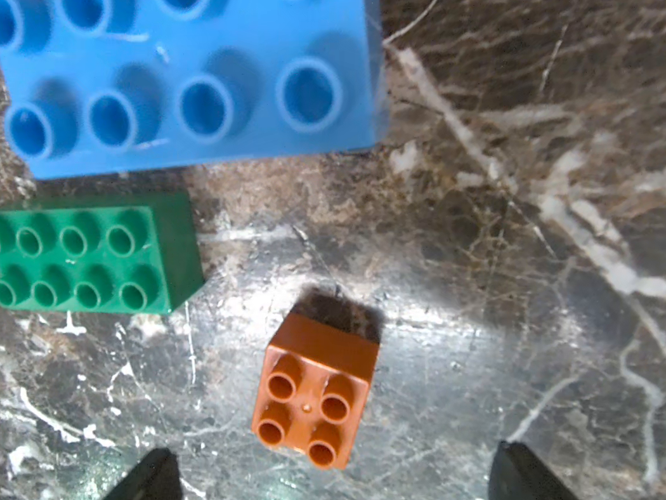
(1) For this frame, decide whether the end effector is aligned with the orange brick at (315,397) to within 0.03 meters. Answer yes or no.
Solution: Yes
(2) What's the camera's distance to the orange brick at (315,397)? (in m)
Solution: 0.126 meters
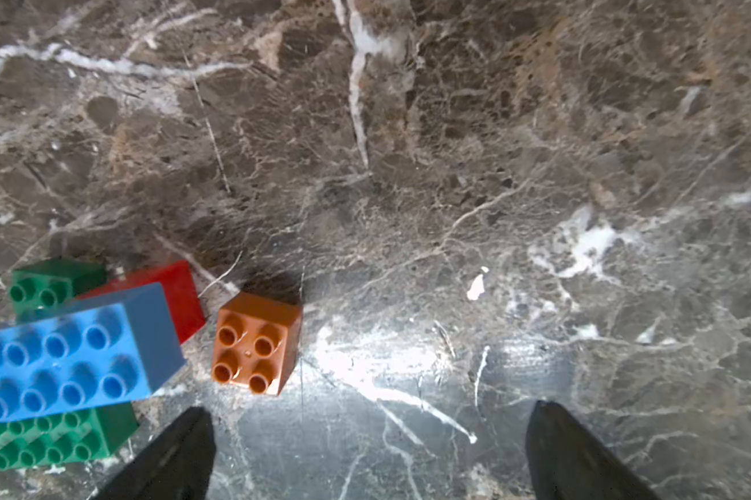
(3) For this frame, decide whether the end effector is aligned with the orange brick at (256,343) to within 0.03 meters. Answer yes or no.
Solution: No
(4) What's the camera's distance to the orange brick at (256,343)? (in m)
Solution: 0.161 meters
